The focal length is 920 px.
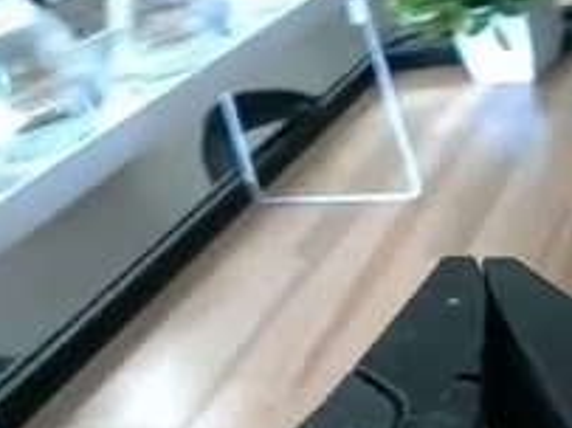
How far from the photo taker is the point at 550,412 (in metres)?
0.073

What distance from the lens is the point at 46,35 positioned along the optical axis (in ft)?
1.190

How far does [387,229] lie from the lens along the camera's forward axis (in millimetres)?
558

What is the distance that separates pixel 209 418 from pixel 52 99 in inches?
6.78

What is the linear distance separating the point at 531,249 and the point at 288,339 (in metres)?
0.138

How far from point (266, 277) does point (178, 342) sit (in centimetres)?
6.7

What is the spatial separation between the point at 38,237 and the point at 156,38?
130mm

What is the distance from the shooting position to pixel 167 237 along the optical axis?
1.976 ft

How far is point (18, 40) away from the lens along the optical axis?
0.354 metres

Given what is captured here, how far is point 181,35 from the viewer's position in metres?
0.414

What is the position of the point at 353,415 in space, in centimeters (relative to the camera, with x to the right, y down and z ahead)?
(0.5, 1.5, 6.9)

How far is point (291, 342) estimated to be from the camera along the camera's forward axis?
0.478 m

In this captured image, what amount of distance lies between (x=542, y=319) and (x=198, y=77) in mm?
321

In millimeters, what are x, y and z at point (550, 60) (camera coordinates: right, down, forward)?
(217, -126, 721)

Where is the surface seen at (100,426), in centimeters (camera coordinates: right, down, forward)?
(-8.9, 10.3, 46.7)

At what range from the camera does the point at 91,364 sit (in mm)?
523

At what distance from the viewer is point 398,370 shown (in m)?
0.076
